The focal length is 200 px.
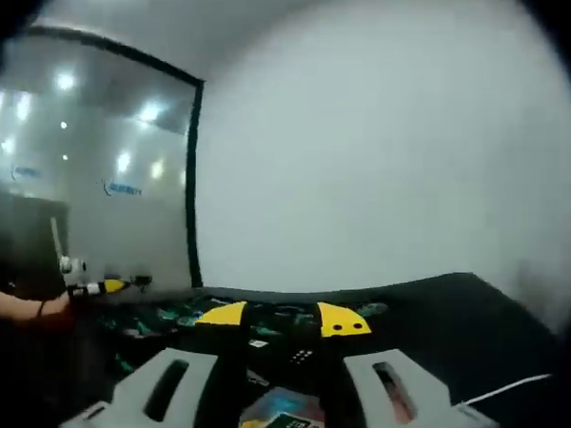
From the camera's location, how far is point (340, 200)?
2.177ft

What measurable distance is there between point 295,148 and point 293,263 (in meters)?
0.45

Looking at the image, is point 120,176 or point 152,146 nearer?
point 120,176

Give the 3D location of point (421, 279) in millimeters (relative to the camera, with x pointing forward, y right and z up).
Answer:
(481, 405, -196)

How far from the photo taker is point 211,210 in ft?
3.50

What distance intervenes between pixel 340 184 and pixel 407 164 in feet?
0.80

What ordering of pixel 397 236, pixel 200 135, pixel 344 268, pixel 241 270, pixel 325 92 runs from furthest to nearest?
pixel 200 135 → pixel 241 270 → pixel 325 92 → pixel 344 268 → pixel 397 236

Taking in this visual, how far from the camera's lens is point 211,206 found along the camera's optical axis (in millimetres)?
1070

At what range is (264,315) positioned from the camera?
0.36 m

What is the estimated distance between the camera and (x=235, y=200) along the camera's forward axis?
0.96m

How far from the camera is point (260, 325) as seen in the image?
0.30 meters

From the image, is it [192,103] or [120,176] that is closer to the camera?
[120,176]

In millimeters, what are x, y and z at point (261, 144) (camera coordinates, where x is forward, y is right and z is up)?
(895, -113, 326)

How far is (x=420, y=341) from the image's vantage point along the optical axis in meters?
0.14

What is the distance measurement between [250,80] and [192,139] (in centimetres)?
58.0

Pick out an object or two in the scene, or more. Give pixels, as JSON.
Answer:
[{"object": "glass partition", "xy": [88, 193]}, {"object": "black worktable", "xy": [477, 308]}]

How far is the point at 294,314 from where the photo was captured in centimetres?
35.4

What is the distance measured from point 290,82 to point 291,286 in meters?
0.93
